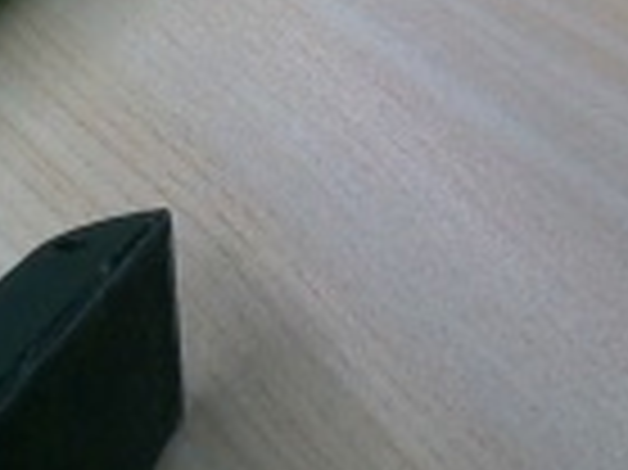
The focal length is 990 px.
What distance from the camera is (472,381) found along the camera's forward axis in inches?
4.13

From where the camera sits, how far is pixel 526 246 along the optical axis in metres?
0.111

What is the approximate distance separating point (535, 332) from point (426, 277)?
0.014 meters

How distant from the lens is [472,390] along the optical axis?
0.343ft

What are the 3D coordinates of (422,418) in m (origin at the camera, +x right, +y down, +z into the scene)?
(0.012, 0.019, 0.104)

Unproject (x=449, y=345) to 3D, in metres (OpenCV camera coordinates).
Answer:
(0.015, 0.012, 0.107)

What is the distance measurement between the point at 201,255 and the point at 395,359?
2.6cm

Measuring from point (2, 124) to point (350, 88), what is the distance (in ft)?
0.142

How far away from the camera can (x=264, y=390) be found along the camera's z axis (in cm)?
10.8

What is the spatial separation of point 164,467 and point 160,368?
0.024m

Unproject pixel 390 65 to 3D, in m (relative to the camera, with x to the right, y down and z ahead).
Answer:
(0.010, -0.022, 0.125)

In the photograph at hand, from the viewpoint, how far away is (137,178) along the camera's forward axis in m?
0.122

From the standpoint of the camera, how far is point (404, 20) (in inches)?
5.02

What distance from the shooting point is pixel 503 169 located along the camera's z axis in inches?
4.55

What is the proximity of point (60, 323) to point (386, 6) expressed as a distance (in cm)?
7.2

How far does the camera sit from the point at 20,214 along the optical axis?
0.400 feet

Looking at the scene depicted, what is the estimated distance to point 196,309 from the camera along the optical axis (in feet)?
0.373
